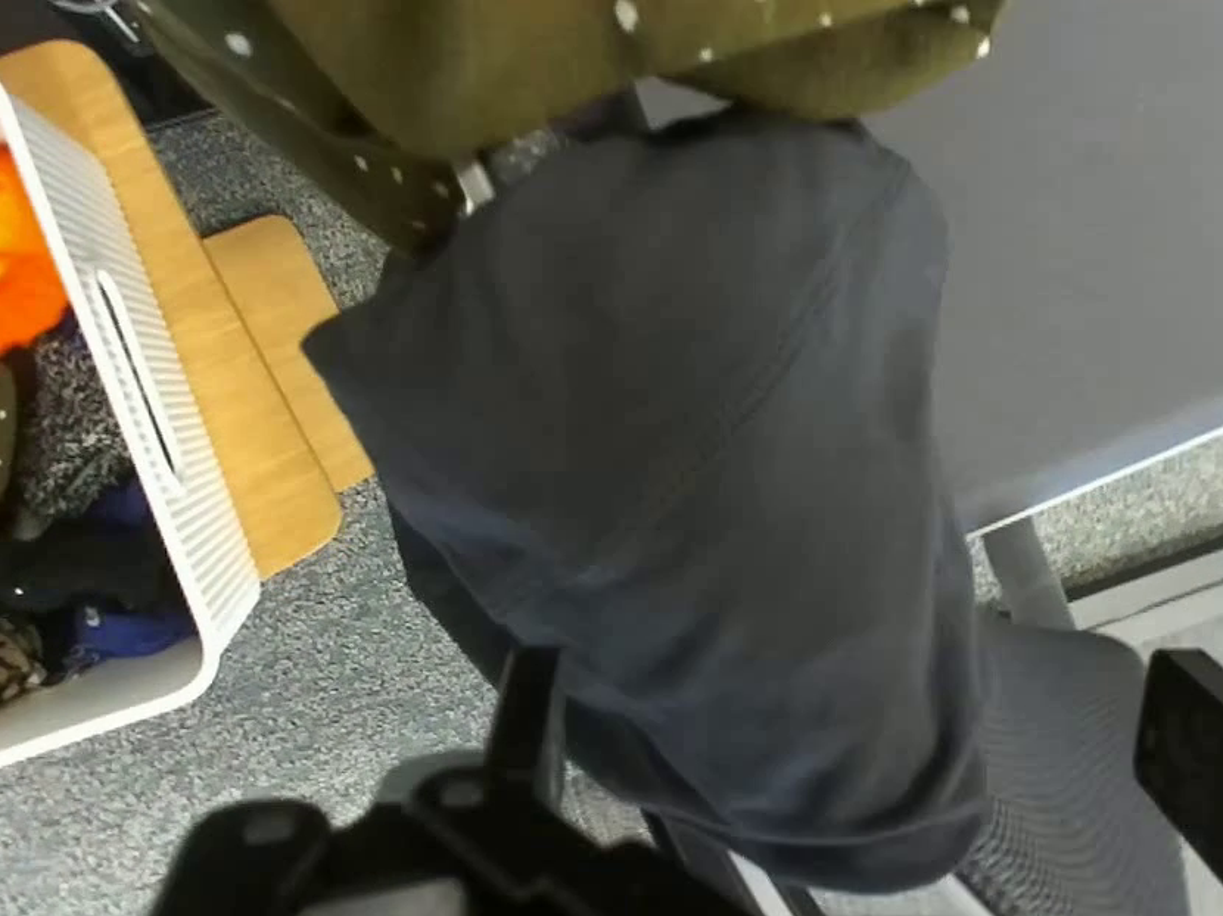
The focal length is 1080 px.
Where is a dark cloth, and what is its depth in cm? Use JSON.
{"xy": [709, 488], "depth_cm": 17.4}
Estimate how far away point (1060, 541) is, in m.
1.484
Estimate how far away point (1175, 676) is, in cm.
15.0
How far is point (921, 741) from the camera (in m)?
0.200
